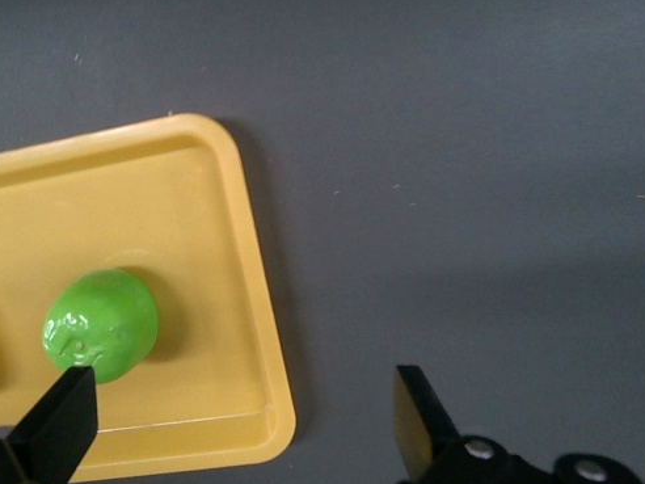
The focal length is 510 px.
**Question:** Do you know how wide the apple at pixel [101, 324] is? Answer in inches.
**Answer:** 3.2in.

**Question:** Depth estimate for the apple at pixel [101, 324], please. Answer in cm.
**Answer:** 33.5cm.

